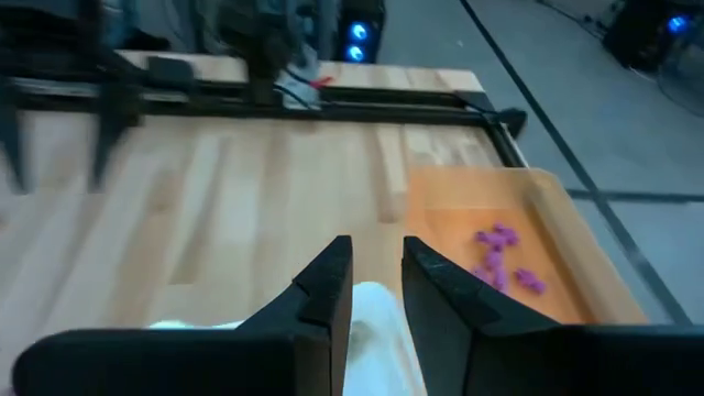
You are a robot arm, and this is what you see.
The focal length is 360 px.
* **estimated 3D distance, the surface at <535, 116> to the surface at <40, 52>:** 2.44 m
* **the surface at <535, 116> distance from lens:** 2.23 m
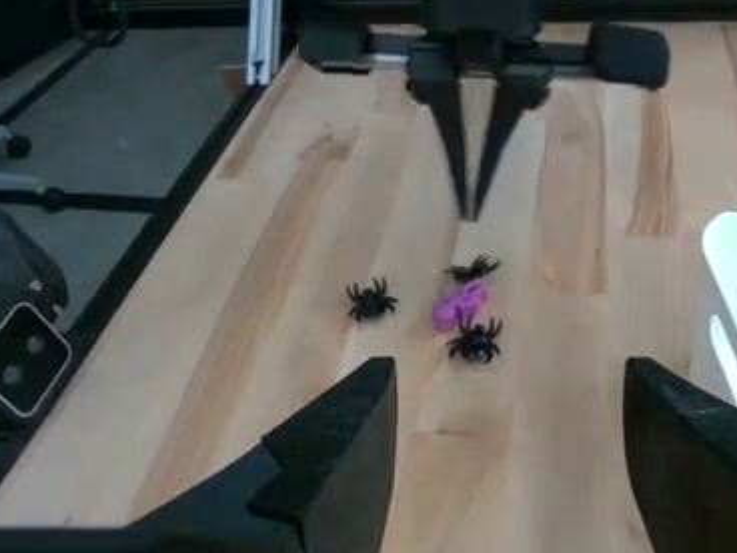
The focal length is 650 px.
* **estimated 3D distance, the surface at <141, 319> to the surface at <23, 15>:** 2.78 m
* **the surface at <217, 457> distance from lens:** 0.31 m
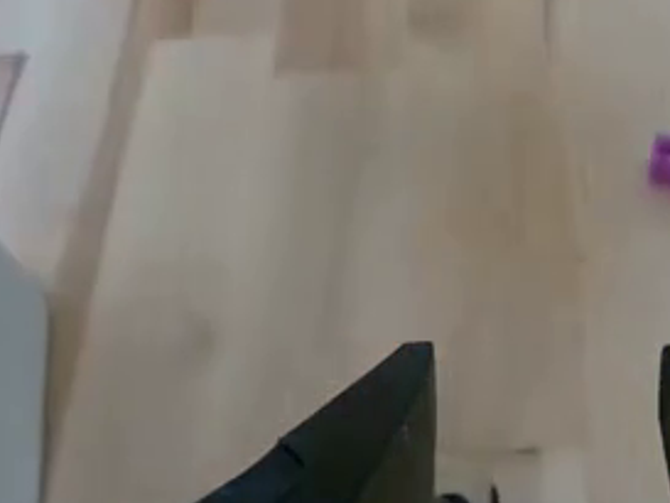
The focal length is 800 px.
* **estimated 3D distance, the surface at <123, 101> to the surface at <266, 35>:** 0.05 m
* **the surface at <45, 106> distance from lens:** 0.27 m
